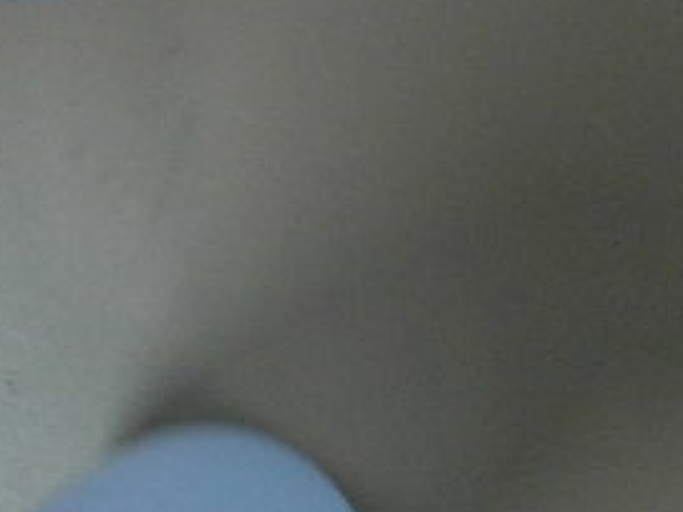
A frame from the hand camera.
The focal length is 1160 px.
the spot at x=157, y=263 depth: 0.193 meters
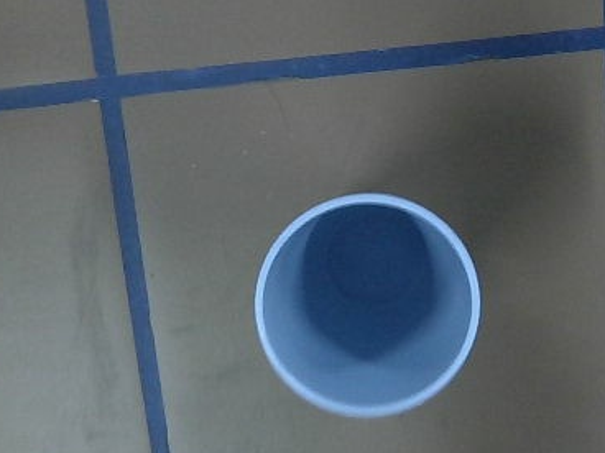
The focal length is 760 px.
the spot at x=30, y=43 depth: 0.375 meters
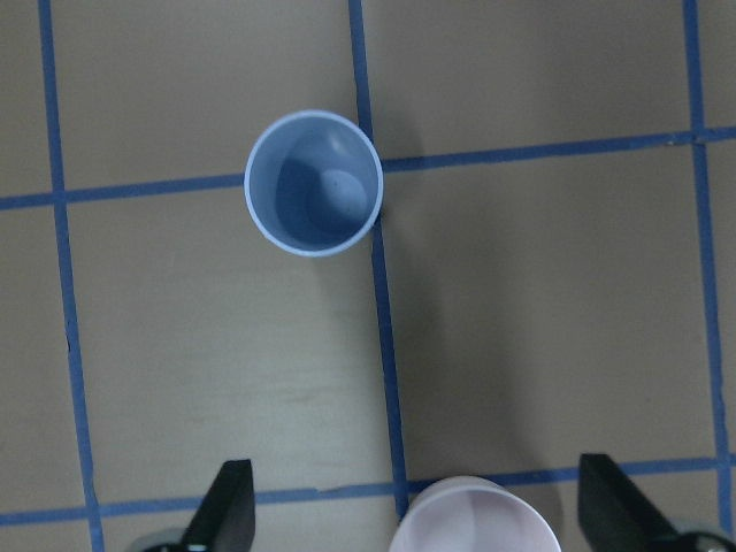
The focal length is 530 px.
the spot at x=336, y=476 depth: 0.390 meters
